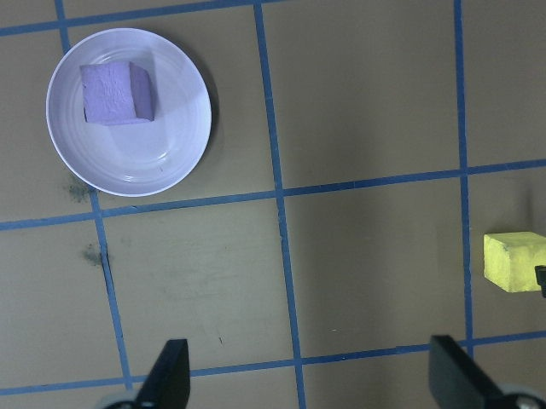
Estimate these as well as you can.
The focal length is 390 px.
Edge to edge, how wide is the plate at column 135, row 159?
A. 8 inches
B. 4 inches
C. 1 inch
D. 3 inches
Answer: A
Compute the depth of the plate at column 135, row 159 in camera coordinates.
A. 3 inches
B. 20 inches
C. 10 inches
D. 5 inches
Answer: B
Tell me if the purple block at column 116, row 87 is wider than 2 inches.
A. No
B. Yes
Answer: B
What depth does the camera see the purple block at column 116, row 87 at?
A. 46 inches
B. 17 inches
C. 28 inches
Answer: B
